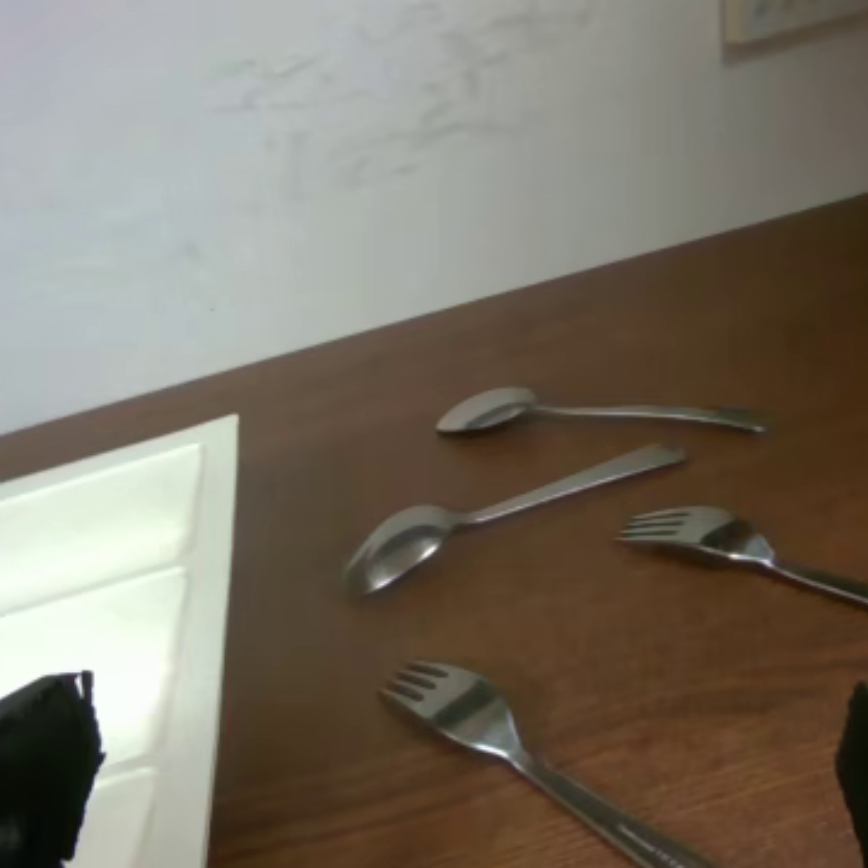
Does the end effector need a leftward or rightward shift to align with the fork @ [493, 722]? Right.
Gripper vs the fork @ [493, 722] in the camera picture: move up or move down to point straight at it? Down.
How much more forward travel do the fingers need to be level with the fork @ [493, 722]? 15.2 cm.
